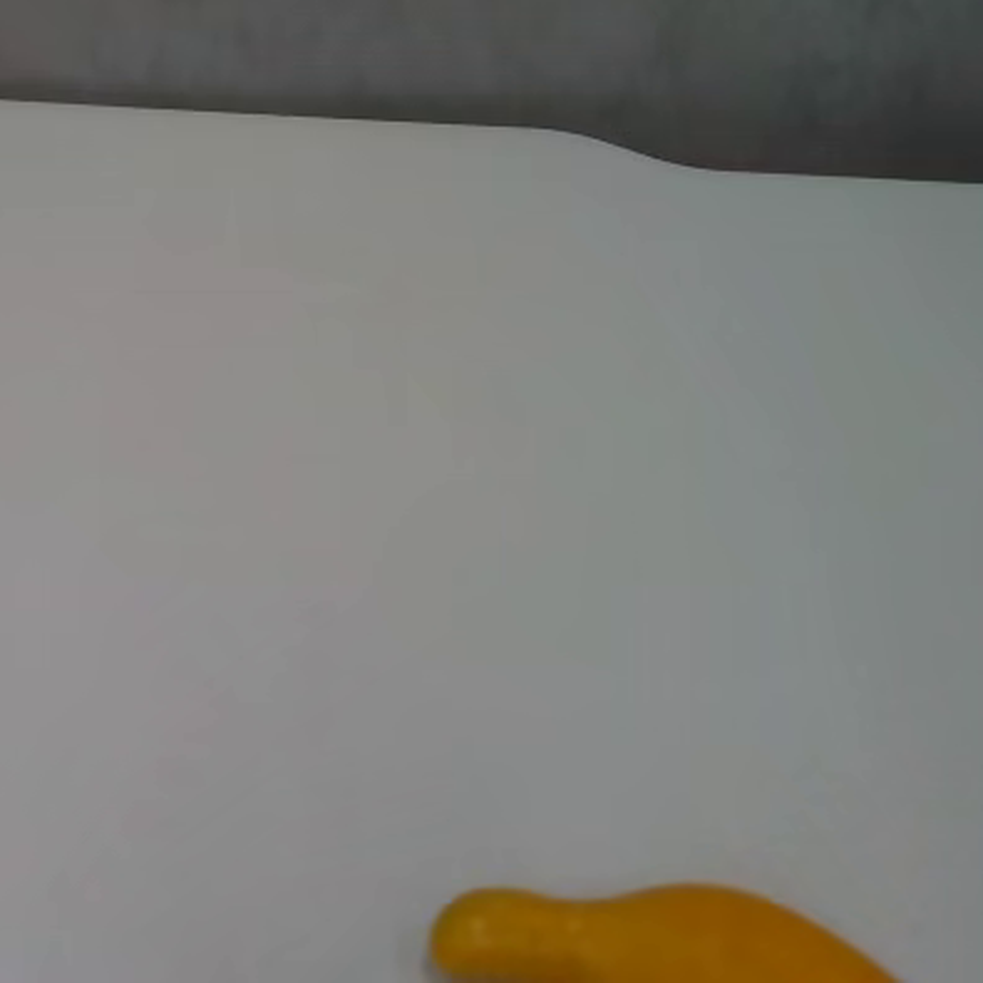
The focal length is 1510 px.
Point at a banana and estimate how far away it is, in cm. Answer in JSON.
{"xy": [664, 937], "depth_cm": 26.6}
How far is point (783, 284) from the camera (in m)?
0.47
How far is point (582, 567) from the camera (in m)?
0.36
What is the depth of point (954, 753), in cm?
32.6
